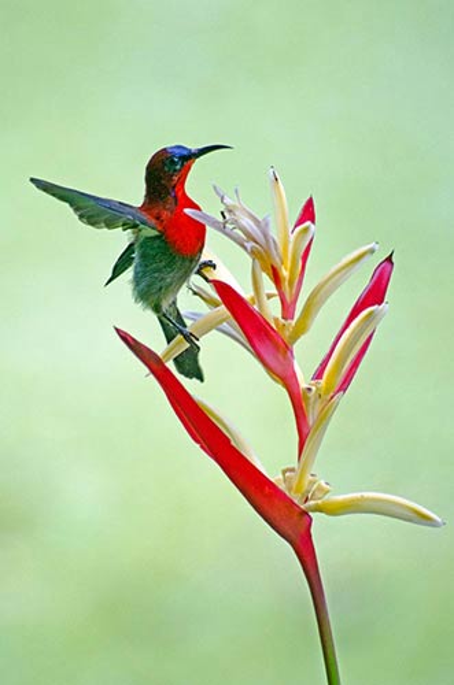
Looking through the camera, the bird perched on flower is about 65 centimetres away.
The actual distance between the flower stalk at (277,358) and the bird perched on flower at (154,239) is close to 7 centimetres.
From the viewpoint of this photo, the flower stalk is 63 centimetres away.
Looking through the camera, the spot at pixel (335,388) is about 64 centimetres away.
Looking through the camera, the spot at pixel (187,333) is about 64 centimetres away.
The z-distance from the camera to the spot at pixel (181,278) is 65 centimetres.
